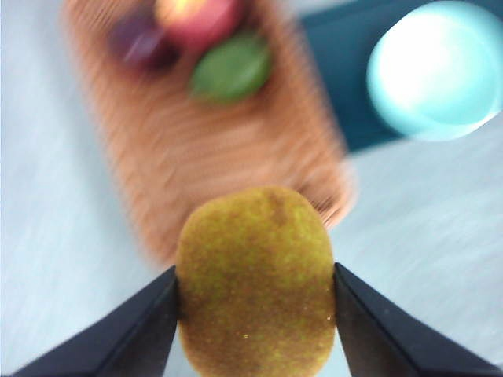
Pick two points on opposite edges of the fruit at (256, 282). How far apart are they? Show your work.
Physical span ~ 4.9 cm
Edge pixels: (179, 285), (333, 280)
Apparent span = sqrt((333 - 179)**2 + (285 - 280)**2) = 154 px
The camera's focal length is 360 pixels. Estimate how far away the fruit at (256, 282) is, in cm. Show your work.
Depth = focal length * physical span / apparent span = 360 * 4.9 / 154 = 11.5 cm
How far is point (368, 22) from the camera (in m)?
0.378
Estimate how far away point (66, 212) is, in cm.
38.2
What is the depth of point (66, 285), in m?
0.377
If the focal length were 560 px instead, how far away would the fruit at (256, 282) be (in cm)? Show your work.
Depth = focal length * physical span / apparent span = 560 * 4.9 / 154 = 17.8 cm
